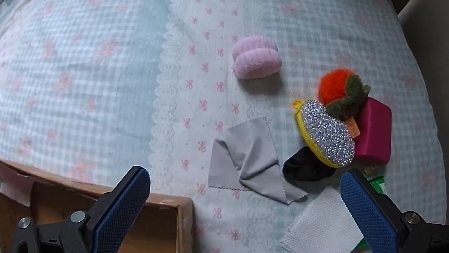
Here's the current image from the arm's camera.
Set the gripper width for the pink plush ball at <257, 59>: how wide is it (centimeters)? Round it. 7
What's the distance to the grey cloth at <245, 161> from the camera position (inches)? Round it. 12
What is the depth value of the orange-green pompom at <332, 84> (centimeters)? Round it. 32
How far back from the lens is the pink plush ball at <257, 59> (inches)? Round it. 12
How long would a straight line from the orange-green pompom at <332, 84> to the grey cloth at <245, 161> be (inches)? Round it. 7
